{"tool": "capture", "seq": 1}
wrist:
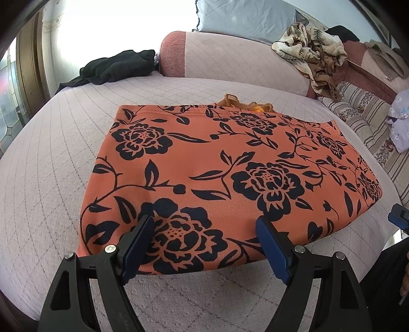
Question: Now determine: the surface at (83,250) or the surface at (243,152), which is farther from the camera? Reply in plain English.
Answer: Depth comparison of the surface at (83,250) and the surface at (243,152): the farther is the surface at (243,152).

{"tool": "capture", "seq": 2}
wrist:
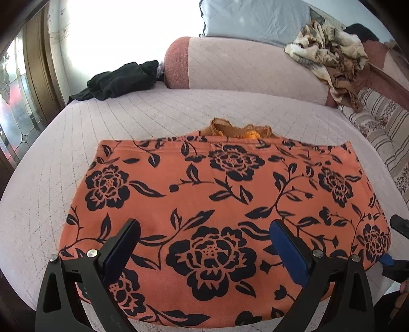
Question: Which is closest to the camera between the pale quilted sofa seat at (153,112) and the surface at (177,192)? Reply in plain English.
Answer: Out of the pale quilted sofa seat at (153,112) and the surface at (177,192), closest to the camera is the surface at (177,192).

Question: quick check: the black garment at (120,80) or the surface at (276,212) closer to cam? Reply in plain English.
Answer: Of the surface at (276,212) and the black garment at (120,80), the one nearer the lens is the surface at (276,212).

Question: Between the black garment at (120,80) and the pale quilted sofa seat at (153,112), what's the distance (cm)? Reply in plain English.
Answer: The vector from the black garment at (120,80) to the pale quilted sofa seat at (153,112) has a length of 23.3 cm.

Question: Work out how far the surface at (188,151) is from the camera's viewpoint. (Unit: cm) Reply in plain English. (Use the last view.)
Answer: The photo places the surface at (188,151) at a depth of 22.5 cm.

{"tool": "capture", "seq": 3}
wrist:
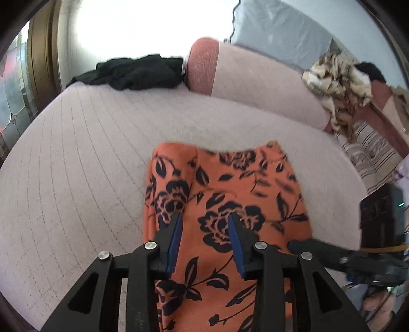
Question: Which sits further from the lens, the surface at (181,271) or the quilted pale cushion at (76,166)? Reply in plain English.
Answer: Of the quilted pale cushion at (76,166) and the surface at (181,271), the one with the larger depth is the quilted pale cushion at (76,166).

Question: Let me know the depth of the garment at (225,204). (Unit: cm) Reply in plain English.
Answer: In this image, the depth of the garment at (225,204) is roughly 19.2 cm.

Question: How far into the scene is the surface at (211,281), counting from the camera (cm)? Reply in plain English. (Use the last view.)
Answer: The estimated depth of the surface at (211,281) from the camera is 13.0 cm.

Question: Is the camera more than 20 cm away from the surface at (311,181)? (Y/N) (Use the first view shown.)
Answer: N

